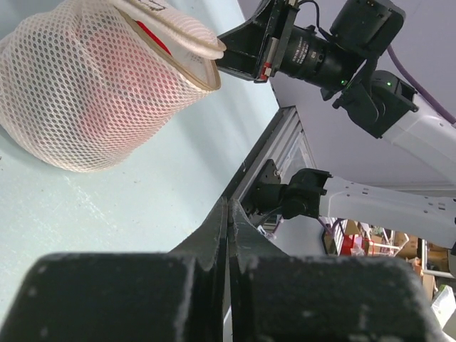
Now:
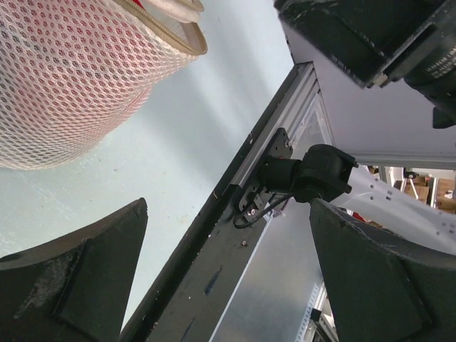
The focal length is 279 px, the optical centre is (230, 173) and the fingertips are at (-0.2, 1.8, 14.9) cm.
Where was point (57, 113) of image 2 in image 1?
[113, 127]
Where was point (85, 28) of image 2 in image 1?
[141, 73]
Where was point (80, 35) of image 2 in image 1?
[136, 77]
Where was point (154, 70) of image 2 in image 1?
[182, 101]
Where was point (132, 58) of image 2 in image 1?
[168, 92]
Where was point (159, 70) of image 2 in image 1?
[186, 101]
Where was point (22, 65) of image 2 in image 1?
[98, 94]
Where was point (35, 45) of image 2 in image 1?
[107, 82]
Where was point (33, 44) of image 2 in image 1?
[106, 81]
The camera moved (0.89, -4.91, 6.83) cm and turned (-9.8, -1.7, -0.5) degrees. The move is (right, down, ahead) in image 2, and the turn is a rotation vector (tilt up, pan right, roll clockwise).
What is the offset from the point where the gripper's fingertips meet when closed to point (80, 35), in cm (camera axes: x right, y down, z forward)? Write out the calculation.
Match in image 1: (136, 77)
Lens distortion: small
Corrected for the turn = (136, 77) rotated by (9.8, 1.7, 0.5) degrees = (139, 20)
Disparity in x = 139 - 80 = 59 px
Pixels from centre = 139 - 230 = -91 px
Depth = (focal length * move right - pixels from centre * move ahead) / disparity = (279 * 0.89 - (-91) * 6.83) / 59 = (248.31 - (-621.53)) / 59 = 869.84 / 59 = 14.7 cm
Right of the camera = (x - centre x) * depth / focal length = (80 - 230) * 14.7 / 279 = -7.9 cm
Down from the camera = (y - centre y) * depth / focal length = (35 - 173) * 14.7 / 279 = -7.3 cm
Offset = (right, down, depth) - fingertips = (-7.9, -7.3, 14.7) - (-0.2, 1.8, 14.9) = (-7.7, -9.1, -0.2) cm
Between the fingers? no
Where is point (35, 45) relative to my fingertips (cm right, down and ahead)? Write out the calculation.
Match in image 1: (107, 82)
Lens distortion: small
Corrected for the turn = (107, 82) rotated by (9.8, 1.7, 0.5) degrees = (109, 26)
Disparity in x = 109 - 35 = 74 px
Pixels from centre = 109 - 230 = -121 px
Depth = (focal length * move right - pixels from centre * move ahead) / disparity = (279 * 0.89 - (-121) * 6.83) / 74 = (248.31 - (-826.43)) / 74 = 1074.74 / 74 = 14.5 cm
Right of the camera = (x - centre x) * depth / focal length = (35 - 230) * 14.5 / 279 = -10.1 cm
Down from the camera = (y - centre y) * depth / focal length = (45 - 173) * 14.5 / 279 = -6.7 cm
Offset = (right, down, depth) - fingertips = (-10.1, -6.7, 14.5) - (-0.2, 1.8, 14.9) = (-9.9, -8.5, -0.4) cm
Between the fingers? no
